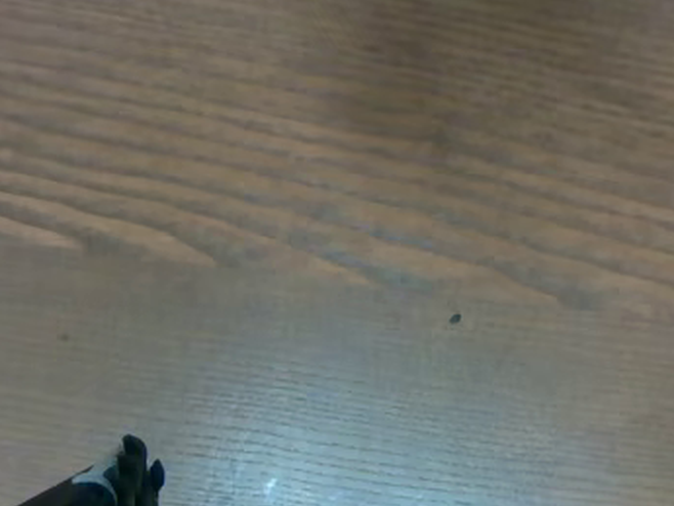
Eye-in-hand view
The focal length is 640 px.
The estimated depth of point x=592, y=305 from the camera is 0.29 m.
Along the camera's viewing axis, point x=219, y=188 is 0.30 m out.
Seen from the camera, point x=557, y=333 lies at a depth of 0.29 m.
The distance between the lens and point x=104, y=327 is 0.31 m.
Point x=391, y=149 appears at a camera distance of 0.30 m.
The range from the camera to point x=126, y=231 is 0.31 m.
